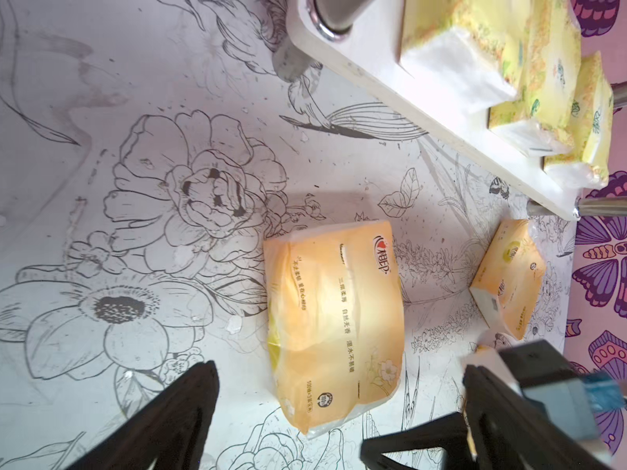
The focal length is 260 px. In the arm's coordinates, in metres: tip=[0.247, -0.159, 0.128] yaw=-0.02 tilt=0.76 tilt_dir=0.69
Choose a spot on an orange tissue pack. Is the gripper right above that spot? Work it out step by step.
Orange tissue pack: at (331, 317)
Where the gripper would land: (247, 305)
Error right in the picture ≈ 0.041 m
Error up in the picture ≈ -0.004 m
Picture right, in the arm's axes = (cos(yaw), sin(yaw)) = (cos(-0.02), sin(-0.02)) = (1.000, -0.020)
Picture up, in the arm's axes = (-sin(yaw), cos(yaw)) = (0.020, 1.000)
Move = error right × picture right + error up × picture up = 0.041 × (1.000, -0.020) + (-0.004) × (0.020, 1.000) = (0.041, -0.005) m
Goal = tip + move = (0.247, -0.159) + (0.041, -0.005) = (0.288, -0.164) m
Distance to move = √(0.041² + (-0.005)²) = 0.041 m
Lined up (within 0.02 m)? 0.041 ≥ 0.02, so no
